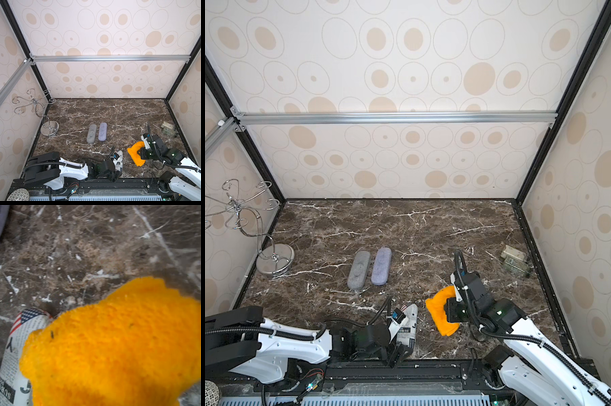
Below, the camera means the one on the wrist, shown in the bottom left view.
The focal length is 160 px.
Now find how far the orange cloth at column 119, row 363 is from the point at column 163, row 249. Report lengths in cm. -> 15.2
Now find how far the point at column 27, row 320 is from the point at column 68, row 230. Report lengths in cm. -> 12.0
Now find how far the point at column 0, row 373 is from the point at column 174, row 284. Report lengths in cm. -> 22.8
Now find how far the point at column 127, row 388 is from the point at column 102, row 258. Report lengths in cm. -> 16.3
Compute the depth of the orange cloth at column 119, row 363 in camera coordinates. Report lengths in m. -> 0.064
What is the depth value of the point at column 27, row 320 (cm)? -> 19.5
